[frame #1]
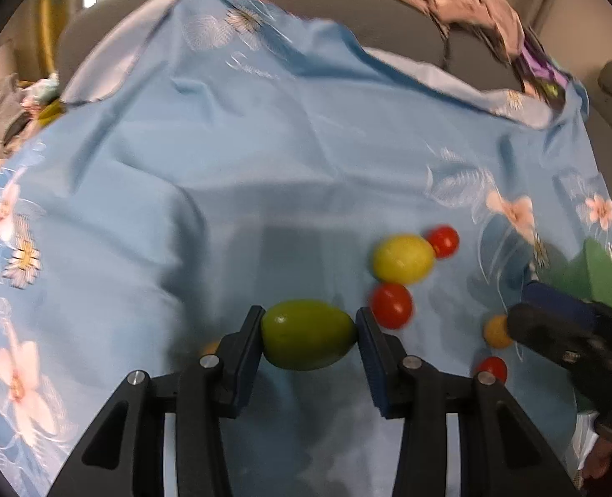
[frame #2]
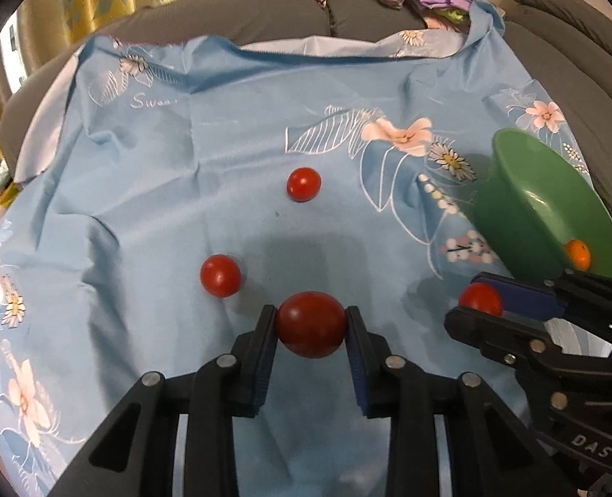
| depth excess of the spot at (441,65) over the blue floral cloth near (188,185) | 20.6 centimetres |
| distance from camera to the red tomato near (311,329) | 10.1 centimetres |
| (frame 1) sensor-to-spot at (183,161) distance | 18.2 centimetres |
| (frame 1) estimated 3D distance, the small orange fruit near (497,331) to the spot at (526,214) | 15.9 centimetres |
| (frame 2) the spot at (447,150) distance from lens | 27.0 centimetres |
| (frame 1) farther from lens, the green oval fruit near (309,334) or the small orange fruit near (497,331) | the small orange fruit |
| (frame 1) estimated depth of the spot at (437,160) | 25.9 centimetres |
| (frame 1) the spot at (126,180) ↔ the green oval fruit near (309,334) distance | 16.1 centimetres |
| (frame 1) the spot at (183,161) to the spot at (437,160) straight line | 26.8 centimetres |
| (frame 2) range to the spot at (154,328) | 15.0 centimetres |
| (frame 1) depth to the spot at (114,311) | 10.9 centimetres |
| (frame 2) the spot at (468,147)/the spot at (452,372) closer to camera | the spot at (452,372) |
